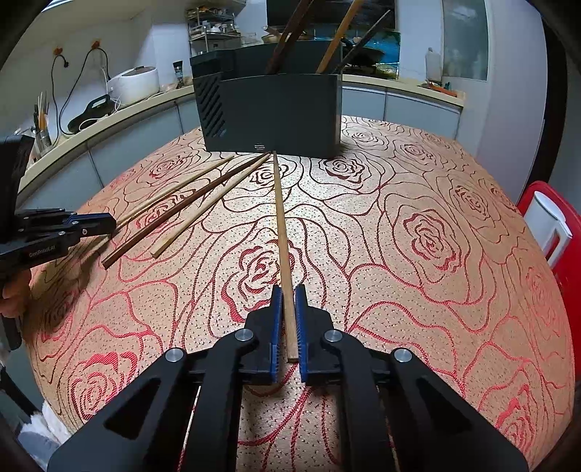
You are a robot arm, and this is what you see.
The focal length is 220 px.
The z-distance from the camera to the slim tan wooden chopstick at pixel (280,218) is 18.5 centimeters.
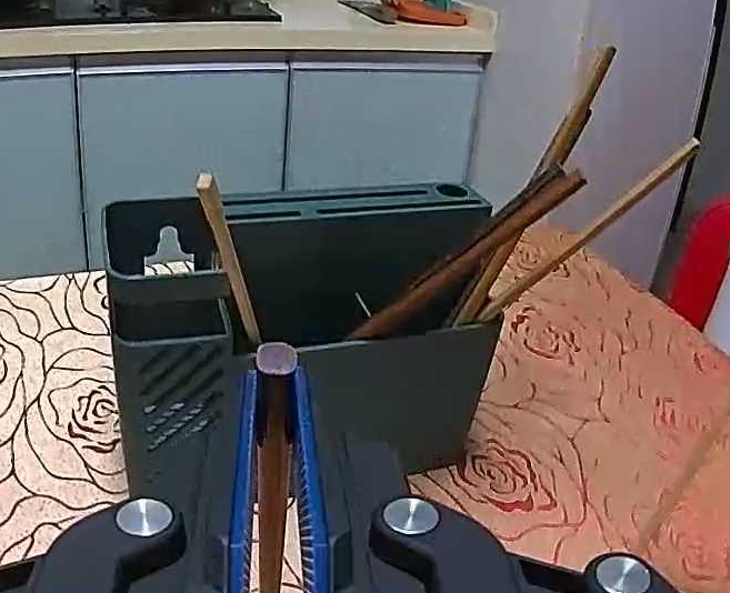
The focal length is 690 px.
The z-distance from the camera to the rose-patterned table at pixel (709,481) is 43.2 centimeters.
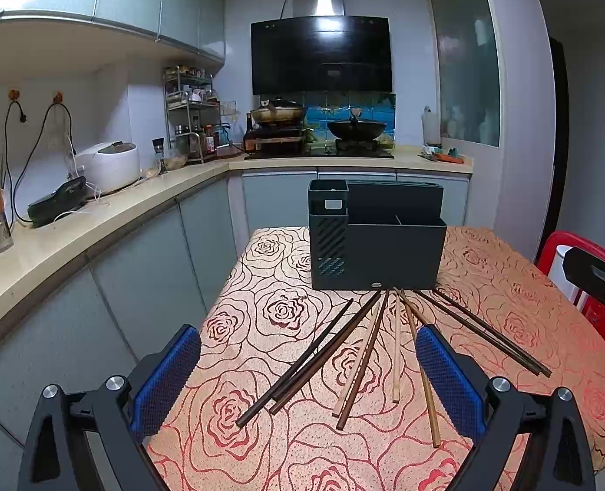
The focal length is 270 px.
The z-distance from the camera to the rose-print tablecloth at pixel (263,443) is 19.6 centimeters.
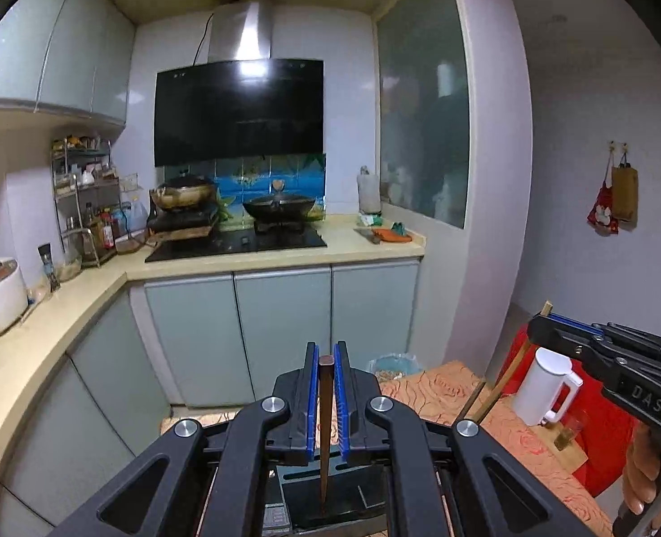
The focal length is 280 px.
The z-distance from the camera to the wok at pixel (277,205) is 103.5 centimeters.
